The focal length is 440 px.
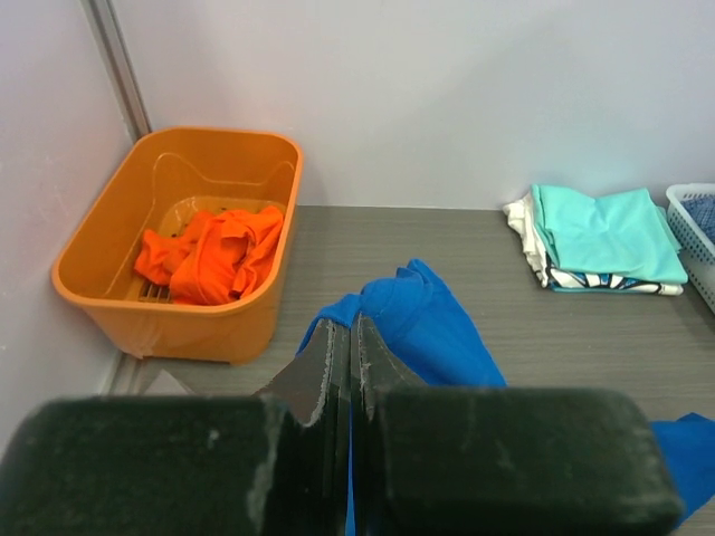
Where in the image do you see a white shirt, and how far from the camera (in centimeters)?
(520,218), 84.6 centimeters

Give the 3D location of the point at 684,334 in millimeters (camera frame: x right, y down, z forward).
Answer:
(541, 106, 721)

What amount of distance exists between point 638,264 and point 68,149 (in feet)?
2.904

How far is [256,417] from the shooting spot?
0.033 meters

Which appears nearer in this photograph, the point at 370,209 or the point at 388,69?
the point at 388,69

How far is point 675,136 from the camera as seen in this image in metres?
0.783

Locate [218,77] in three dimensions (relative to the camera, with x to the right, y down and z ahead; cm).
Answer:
(-21.9, -30.2, 68.2)

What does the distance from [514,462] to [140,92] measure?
80.8 cm

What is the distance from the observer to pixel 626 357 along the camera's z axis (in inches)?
26.95

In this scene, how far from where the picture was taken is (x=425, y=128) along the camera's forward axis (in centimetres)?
76.0

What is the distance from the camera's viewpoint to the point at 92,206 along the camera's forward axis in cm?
60.6

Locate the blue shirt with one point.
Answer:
(430, 324)

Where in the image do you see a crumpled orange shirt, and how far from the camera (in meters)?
[212,251], 0.602 meters

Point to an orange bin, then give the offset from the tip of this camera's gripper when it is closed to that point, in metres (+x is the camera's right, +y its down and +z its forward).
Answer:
(223, 324), offset (-0.161, 0.048, 0.387)

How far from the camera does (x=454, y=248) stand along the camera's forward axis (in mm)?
821

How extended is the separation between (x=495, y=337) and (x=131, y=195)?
61.7 centimetres

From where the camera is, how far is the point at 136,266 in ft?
2.214

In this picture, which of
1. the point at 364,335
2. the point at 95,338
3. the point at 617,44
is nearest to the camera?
the point at 364,335

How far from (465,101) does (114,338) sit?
64.3 centimetres

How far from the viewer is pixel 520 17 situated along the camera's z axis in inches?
24.82

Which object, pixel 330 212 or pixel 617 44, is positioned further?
pixel 330 212
